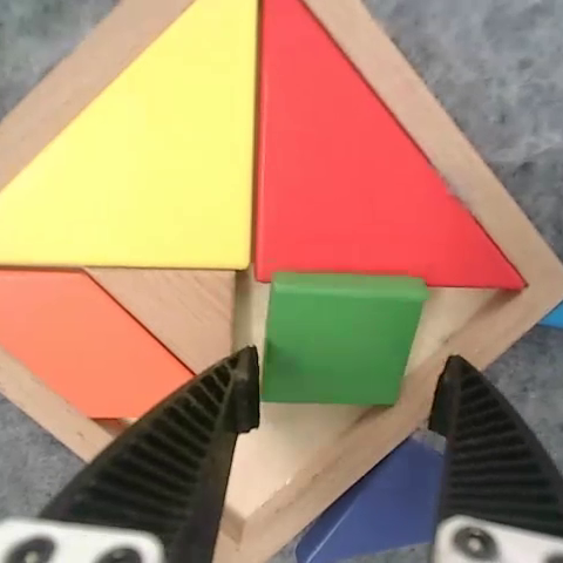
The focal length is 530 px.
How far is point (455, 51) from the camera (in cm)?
13.8
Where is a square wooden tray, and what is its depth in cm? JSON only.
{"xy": [43, 117], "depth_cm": 11.5}
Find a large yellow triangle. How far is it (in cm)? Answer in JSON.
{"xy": [143, 151], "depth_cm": 11.9}
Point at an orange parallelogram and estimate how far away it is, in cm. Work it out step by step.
Position in the image: (60, 336)
Endpoints: (22, 363), (95, 281)
Size in the image = √((95 − 22)² + (363 − 281)²) = 110 px
Actual size ≈ 2.6 cm
Distance = focal length × actual size / size in the image = 530 × 2.6 / 110 = 12.5 cm
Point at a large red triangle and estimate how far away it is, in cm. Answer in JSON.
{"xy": [355, 175], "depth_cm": 12.9}
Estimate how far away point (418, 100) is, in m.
0.128
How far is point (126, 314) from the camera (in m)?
0.126
